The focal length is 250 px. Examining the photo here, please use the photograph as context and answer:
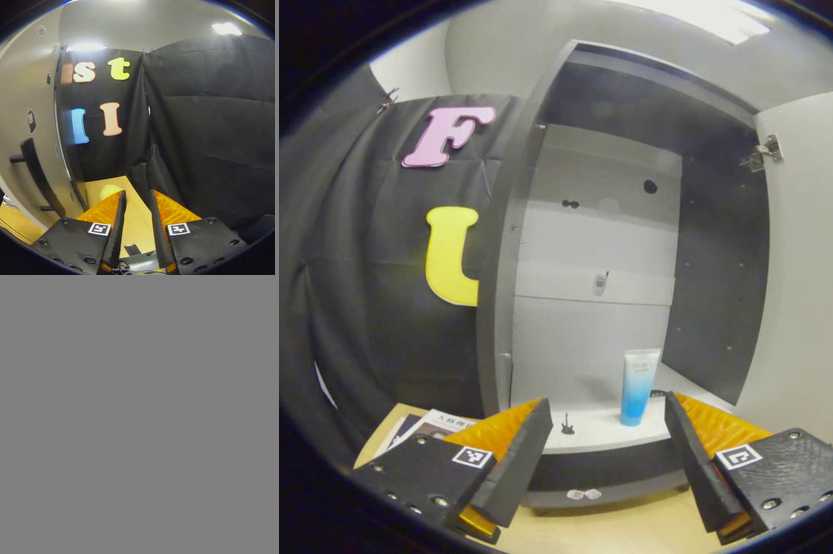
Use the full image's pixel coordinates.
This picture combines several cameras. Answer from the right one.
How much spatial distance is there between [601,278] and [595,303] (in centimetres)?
6.6

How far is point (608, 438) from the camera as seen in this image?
0.870 ft

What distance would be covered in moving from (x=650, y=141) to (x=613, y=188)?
0.191 meters

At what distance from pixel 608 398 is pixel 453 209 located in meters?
0.725

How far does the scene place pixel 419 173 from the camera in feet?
2.290

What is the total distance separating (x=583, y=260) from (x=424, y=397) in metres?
0.744

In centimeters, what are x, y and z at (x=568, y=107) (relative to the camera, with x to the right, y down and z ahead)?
(0.2, -40.9, 41.0)

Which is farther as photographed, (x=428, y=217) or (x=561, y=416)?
(x=428, y=217)

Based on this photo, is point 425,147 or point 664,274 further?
point 425,147

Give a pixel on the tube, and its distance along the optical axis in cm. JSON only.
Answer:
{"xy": [639, 386], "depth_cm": 28.9}

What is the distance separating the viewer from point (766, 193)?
27.5 cm

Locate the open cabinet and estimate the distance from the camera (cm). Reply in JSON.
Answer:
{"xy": [610, 254], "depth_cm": 54.8}

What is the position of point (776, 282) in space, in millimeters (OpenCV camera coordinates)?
(321, 7, 254)

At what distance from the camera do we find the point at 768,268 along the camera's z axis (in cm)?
27.6

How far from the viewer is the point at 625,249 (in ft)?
1.812

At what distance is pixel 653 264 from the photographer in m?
0.562

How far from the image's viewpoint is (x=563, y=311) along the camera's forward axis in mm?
536

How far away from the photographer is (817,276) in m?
0.177
